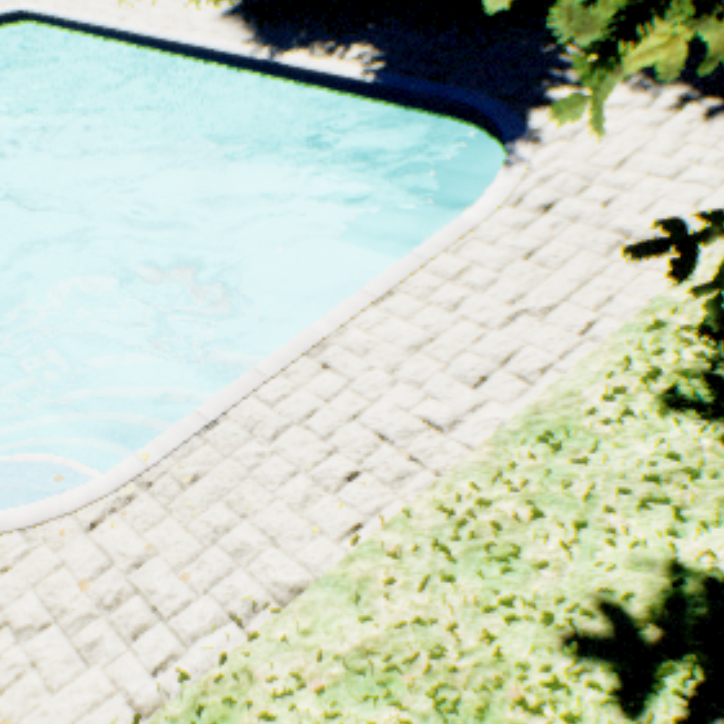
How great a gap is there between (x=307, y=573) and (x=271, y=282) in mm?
7953

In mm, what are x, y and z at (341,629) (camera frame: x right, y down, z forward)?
(-200, 2197, 6697)

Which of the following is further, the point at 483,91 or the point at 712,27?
the point at 483,91

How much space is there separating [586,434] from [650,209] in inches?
138

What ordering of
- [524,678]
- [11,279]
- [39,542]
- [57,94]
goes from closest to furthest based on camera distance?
[524,678]
[39,542]
[11,279]
[57,94]

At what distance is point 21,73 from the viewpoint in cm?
2426

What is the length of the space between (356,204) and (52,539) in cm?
964

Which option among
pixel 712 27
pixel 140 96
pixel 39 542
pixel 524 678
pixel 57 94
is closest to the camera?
pixel 524 678

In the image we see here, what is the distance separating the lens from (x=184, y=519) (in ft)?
25.6

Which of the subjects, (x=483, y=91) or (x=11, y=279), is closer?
(x=483, y=91)

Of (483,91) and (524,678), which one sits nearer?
(524,678)

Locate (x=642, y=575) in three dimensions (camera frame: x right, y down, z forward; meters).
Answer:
(2.06, 1.66, 6.78)

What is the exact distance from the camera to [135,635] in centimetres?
687

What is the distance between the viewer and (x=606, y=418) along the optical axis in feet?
26.1

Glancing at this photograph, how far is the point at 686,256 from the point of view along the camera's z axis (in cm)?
652

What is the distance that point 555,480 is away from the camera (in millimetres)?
7580

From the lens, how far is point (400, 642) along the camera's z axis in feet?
21.5

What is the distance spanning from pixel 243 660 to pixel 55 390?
24.2 feet

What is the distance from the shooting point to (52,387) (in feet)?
41.2

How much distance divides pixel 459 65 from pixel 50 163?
1224cm

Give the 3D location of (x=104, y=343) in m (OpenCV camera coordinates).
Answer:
(-4.57, -0.32, 13.98)

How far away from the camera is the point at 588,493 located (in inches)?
291

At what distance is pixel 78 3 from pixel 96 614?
19781mm
